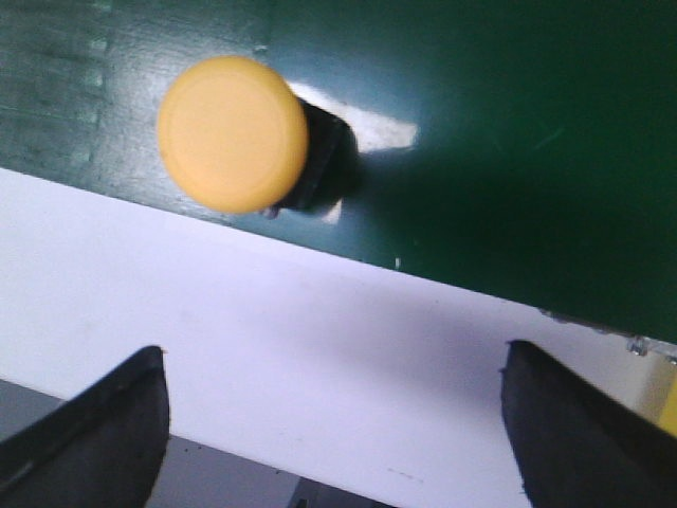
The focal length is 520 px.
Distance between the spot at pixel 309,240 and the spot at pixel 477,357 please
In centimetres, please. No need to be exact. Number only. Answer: 13
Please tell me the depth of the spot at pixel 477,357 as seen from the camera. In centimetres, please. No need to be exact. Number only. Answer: 28
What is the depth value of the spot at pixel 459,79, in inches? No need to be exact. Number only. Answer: 7
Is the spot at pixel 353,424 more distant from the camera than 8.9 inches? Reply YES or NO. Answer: YES
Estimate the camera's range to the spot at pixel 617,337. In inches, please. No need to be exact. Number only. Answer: 10
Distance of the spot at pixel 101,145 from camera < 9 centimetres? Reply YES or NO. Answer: NO
